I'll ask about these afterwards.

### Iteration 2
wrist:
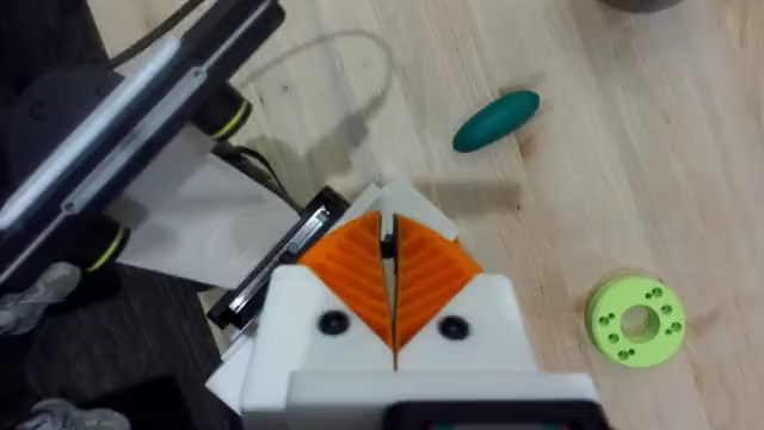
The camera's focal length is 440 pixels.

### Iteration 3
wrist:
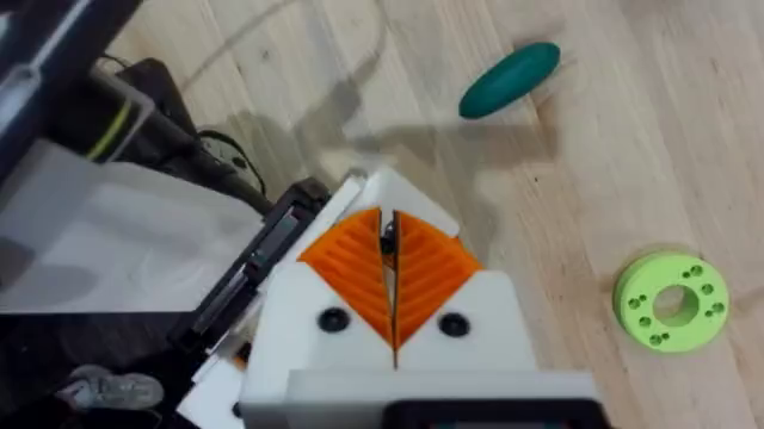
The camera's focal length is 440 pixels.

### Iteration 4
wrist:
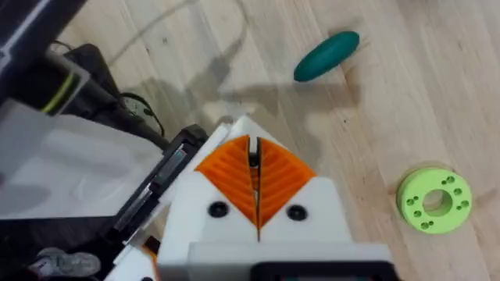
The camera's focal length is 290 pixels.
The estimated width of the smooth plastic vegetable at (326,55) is 3.4 centimeters.
